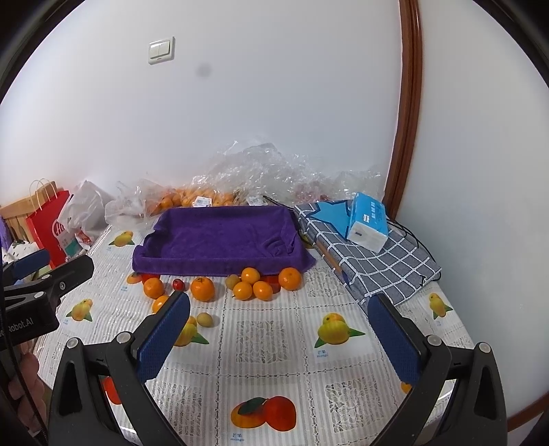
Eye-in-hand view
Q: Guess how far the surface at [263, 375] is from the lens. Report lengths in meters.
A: It's roughly 0.242 m from the lens.
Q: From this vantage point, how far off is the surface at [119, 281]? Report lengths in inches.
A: Roughly 13.7 in from the viewpoint.
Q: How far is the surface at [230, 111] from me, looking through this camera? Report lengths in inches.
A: The camera is 21.6 in from the surface at [230, 111].
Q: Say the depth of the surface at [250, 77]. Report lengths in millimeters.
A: Its depth is about 494 mm.
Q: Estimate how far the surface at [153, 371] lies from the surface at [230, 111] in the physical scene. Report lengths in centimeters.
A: Approximately 65.3 cm.
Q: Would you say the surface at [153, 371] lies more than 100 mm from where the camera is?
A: no
